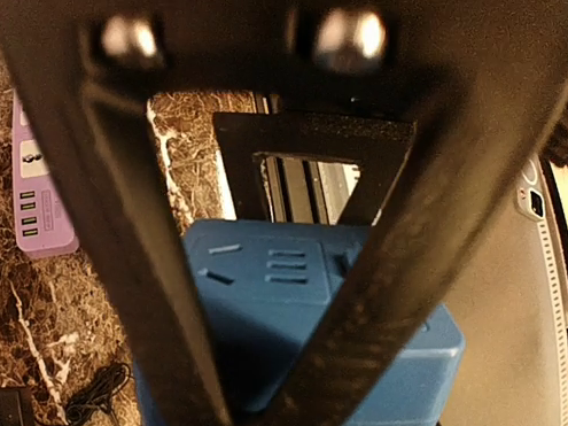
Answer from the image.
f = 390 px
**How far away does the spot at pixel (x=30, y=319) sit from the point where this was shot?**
About 26.5 cm from the camera.

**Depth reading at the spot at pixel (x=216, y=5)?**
3.1 cm from the camera.

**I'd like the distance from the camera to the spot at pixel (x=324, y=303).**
About 6.7 cm from the camera.

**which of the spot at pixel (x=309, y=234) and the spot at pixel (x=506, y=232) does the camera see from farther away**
My answer is the spot at pixel (x=506, y=232).

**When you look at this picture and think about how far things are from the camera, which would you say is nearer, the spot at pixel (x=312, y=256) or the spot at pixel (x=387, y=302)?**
the spot at pixel (x=387, y=302)

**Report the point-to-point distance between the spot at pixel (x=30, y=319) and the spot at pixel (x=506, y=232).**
The distance is about 59.1 cm.

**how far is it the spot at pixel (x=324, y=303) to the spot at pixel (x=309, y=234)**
I'd say 2.6 cm.

